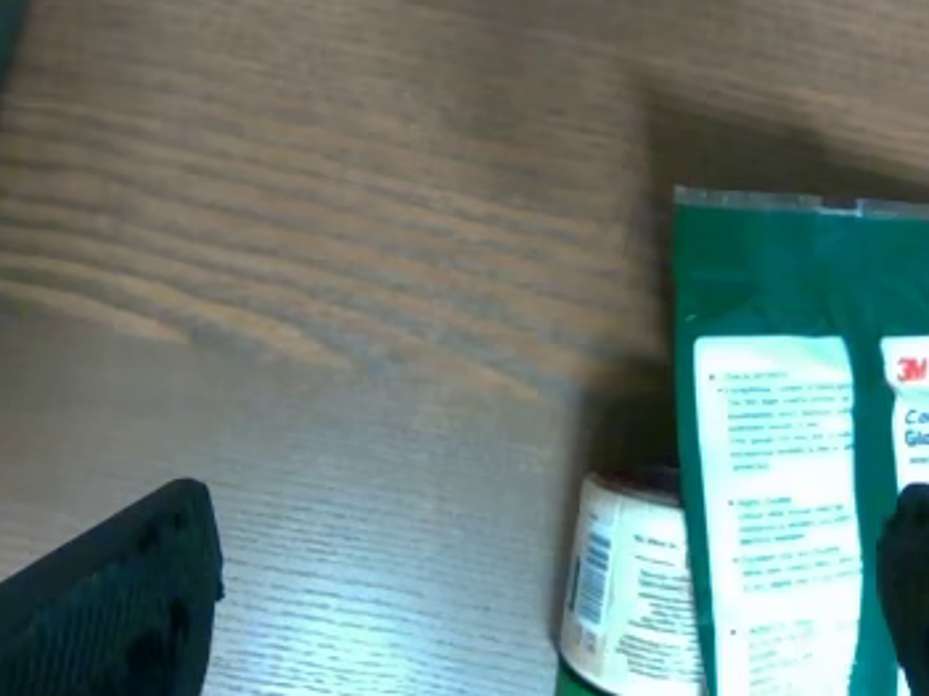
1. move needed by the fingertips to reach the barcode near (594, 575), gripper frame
16 mm right, 142 mm down, 121 mm forward
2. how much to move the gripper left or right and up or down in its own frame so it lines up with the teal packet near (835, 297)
85 mm right, 55 mm down
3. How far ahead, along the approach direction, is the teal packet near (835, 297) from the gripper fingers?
around 145 mm
